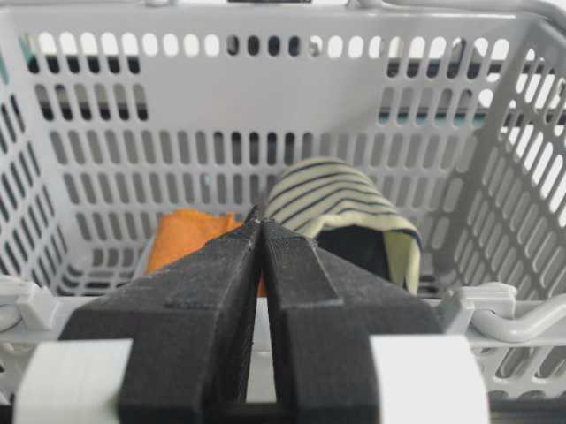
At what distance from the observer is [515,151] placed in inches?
17.15

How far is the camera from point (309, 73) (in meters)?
0.448

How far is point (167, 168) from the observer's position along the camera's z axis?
50.4cm

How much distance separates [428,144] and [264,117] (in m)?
0.149

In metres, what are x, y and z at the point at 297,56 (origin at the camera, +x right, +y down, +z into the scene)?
(0.019, -0.119, 0.438)

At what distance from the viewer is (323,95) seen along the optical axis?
18.23 inches

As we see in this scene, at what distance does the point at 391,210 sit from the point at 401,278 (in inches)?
1.97

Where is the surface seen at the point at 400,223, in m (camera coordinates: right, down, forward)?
(0.088, 0.011, 0.388)

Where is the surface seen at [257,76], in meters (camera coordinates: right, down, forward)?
(-0.012, -0.105, 0.448)

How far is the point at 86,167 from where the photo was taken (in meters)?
0.504

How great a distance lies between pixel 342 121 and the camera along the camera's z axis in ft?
1.571

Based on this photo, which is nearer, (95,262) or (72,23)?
(72,23)

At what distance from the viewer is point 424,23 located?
1.355 ft

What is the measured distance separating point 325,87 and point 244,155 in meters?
0.093

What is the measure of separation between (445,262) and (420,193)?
0.076 metres

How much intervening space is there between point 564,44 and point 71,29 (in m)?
0.342

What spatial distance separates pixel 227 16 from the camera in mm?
406

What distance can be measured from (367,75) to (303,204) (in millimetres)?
118

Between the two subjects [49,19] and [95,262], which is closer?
[49,19]

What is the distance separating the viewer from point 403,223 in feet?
1.275
